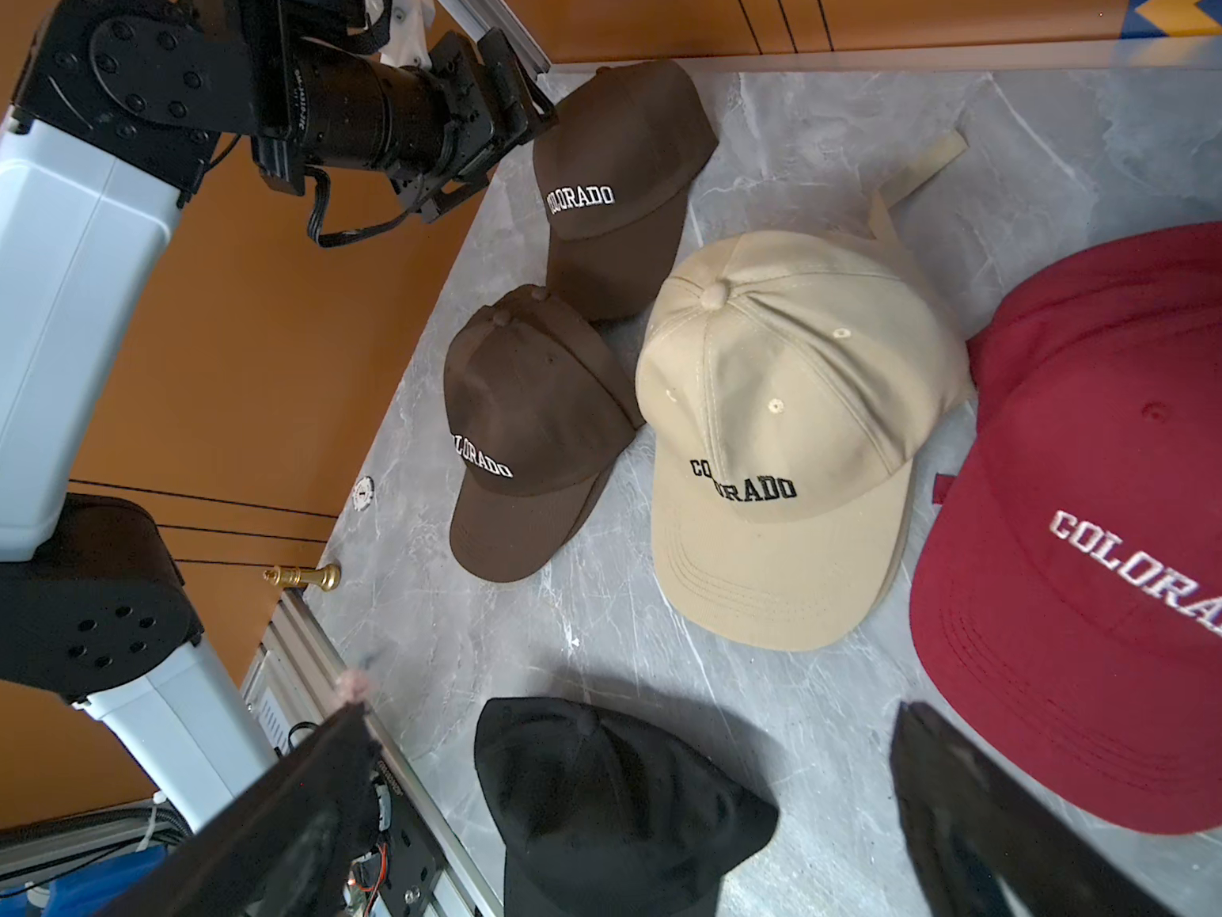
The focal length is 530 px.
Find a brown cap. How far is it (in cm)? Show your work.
Pixel: (624, 153)
Edge pixels: (543, 199), (689, 184)
Apparent span = sqrt((689 - 543)^2 + (199 - 184)^2) = 147 px
Real span ≈ 13.8 cm
Depth = focal length * real span / apparent span = 530 * 13.8 / 147 = 49.8 cm
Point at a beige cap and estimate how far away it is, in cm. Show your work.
Pixel: (802, 370)
Edge pixels: (696, 621), (858, 241)
Apparent span = sqrt((858 - 696)^2 + (621 - 241)^2) = 413 px
Real span ≈ 24.9 cm
Depth = focal length * real span / apparent span = 530 * 24.9 / 413 = 32.0 cm
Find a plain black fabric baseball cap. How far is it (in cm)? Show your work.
Pixel: (628, 826)
Edge pixels: (489, 807), (774, 807)
Apparent span = 774 - 489 = 285 px
Real span ≈ 18.6 cm
Depth = focal length * real span / apparent span = 530 * 18.6 / 285 = 34.6 cm
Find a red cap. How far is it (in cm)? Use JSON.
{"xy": [1162, 598], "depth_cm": 21.6}
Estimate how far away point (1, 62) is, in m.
0.412
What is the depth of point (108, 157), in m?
0.217
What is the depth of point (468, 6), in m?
0.628
